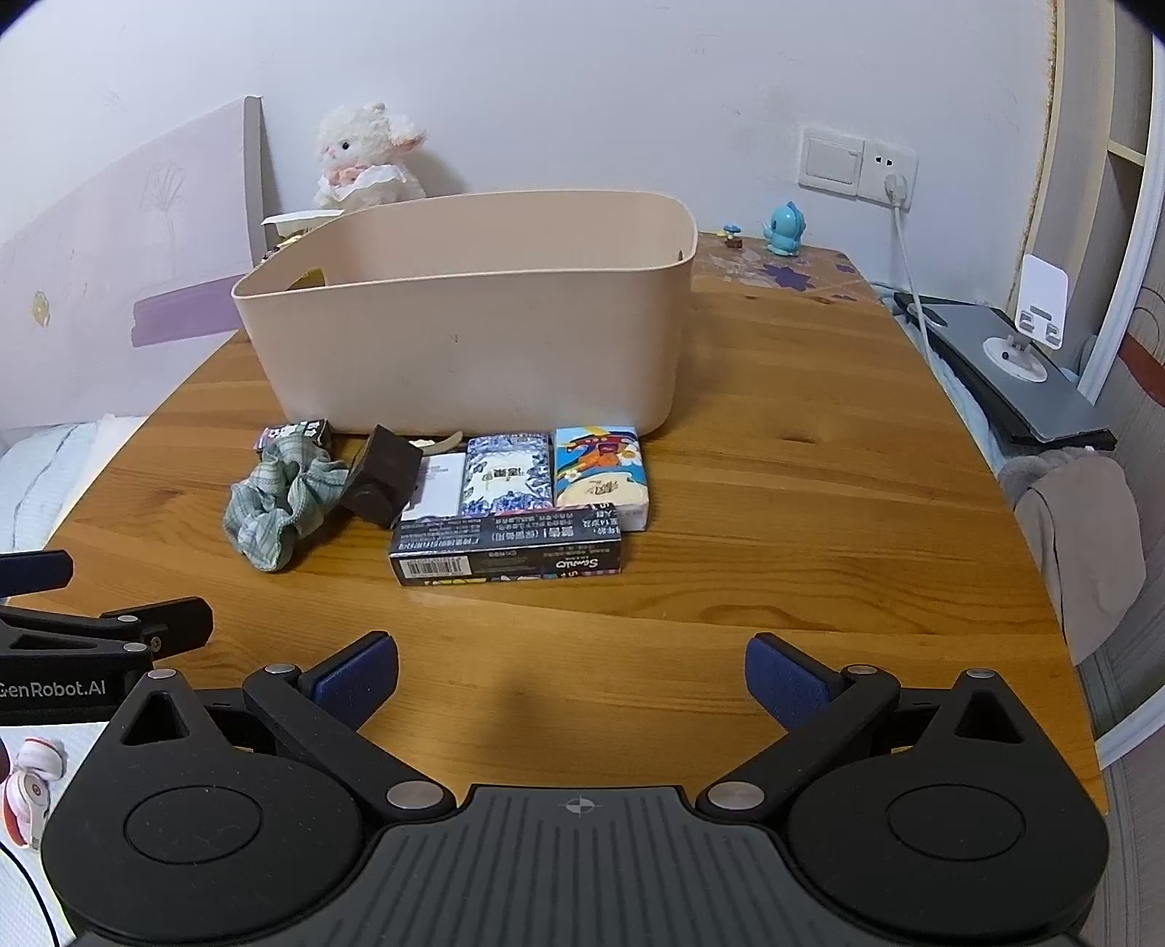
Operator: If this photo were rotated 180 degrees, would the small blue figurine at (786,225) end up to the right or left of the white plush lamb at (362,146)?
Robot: left
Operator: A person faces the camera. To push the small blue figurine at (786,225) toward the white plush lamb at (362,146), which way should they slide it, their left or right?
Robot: right
